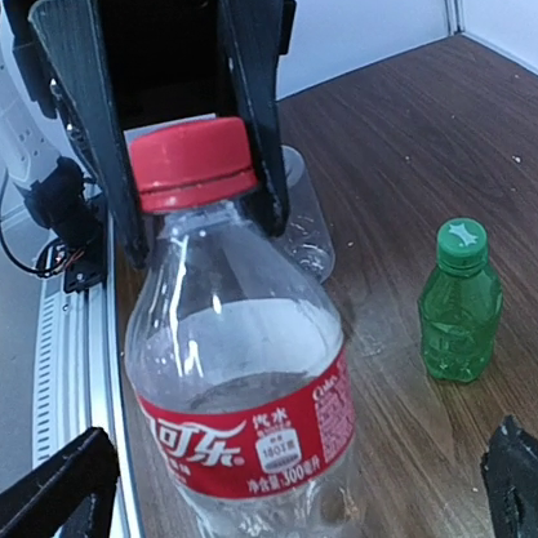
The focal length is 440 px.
Carrying the green cap at (x=462, y=238) to the red cap at (x=190, y=164) means a horizontal move to the left in the frame.
Pushing the green cap at (x=462, y=238) to the red cap at (x=190, y=164) moves it, in depth from the camera, closer
Distance to the camera of the green bottle, compared with the red cap at (x=190, y=164): farther.
